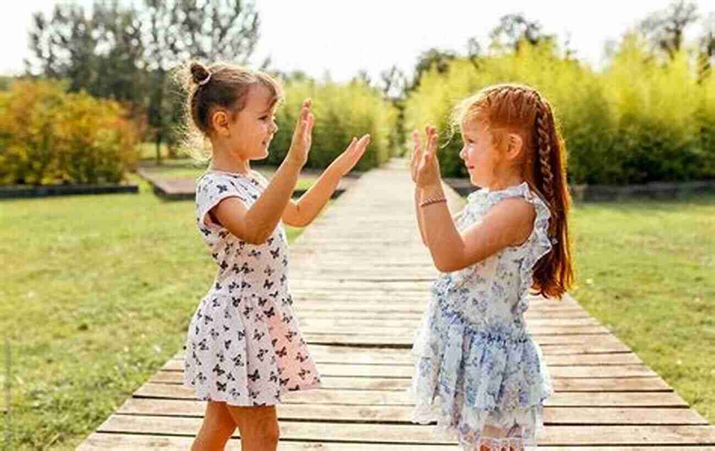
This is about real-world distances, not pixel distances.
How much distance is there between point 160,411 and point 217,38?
35.2m

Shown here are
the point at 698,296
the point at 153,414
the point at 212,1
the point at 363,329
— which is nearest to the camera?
the point at 153,414

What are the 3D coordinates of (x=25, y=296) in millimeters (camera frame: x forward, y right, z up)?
(6148, -2745, -585)

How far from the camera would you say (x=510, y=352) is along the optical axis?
6.19ft

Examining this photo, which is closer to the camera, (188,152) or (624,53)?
(188,152)

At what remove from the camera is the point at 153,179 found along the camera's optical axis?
1791 centimetres

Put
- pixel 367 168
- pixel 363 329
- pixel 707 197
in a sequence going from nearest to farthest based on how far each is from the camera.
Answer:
pixel 363 329 → pixel 707 197 → pixel 367 168

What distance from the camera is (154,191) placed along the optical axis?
1591 cm

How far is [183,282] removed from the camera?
21.4 ft

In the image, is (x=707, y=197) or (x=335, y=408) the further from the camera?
(x=707, y=197)

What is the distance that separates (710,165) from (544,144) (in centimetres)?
1452

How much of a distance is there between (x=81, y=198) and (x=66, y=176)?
1.84 metres

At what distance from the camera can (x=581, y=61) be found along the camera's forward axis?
50.8 feet

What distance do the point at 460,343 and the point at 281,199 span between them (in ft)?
1.90

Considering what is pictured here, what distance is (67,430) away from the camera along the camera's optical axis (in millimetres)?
3270

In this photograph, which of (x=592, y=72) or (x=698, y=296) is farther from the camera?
(x=592, y=72)

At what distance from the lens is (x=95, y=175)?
1675 cm

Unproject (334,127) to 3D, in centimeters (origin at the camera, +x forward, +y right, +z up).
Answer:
(1878, -59, 247)

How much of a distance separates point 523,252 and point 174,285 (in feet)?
16.4

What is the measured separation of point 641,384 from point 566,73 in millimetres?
12376

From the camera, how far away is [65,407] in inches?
139

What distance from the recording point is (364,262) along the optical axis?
6.06 m

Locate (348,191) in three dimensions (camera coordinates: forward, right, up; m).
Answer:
(11.97, -0.15, 0.54)
